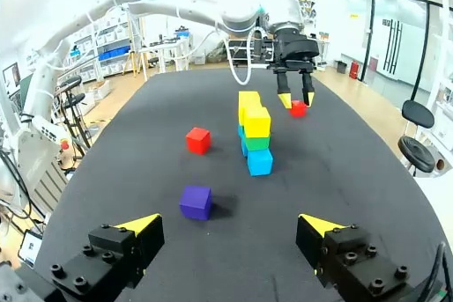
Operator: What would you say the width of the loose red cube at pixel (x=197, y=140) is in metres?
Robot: 0.041 metres
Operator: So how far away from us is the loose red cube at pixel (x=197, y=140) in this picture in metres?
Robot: 0.288 metres
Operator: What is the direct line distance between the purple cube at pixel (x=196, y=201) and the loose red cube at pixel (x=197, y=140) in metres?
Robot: 0.116 metres
